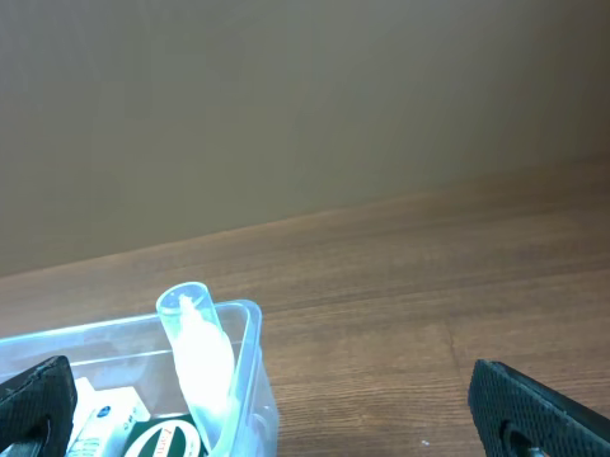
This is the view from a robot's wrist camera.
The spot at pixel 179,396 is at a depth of 33 cm.
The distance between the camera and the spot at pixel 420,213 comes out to 55 cm.
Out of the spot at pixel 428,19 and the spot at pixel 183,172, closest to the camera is the spot at pixel 428,19.
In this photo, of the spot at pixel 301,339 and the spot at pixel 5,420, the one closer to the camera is the spot at pixel 5,420.
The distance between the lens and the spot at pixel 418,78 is 53 cm.
